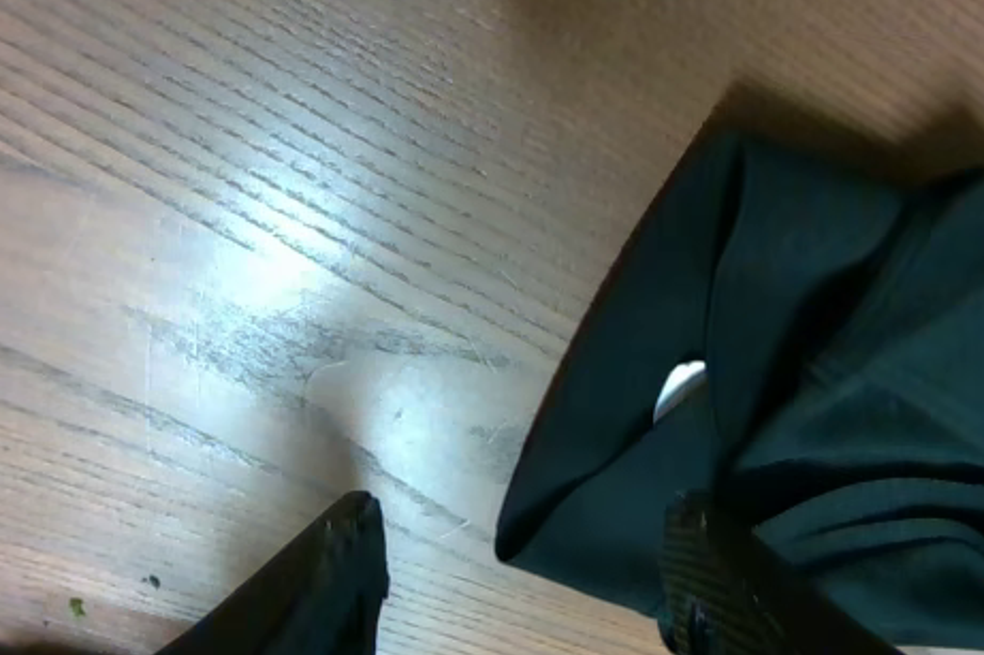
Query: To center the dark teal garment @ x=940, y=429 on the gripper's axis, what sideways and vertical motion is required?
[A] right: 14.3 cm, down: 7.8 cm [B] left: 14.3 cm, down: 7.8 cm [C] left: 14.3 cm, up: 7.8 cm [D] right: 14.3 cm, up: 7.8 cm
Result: [A]
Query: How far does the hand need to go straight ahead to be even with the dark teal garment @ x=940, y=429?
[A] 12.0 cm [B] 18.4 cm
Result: [A]
